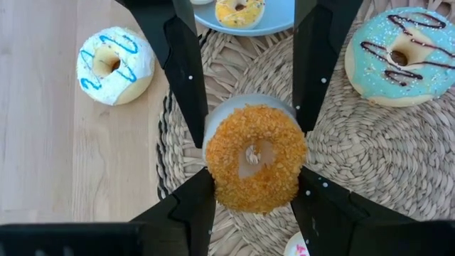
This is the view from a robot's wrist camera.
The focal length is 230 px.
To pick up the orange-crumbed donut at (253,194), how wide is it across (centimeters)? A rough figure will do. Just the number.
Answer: 4
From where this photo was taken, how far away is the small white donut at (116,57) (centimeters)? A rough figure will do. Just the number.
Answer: 24
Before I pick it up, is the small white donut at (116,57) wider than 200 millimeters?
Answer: No
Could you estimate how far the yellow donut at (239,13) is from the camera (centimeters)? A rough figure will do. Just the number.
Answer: 21
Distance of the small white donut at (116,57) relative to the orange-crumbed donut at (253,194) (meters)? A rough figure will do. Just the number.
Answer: 0.22
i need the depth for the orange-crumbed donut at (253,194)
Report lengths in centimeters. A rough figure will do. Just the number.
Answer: 9
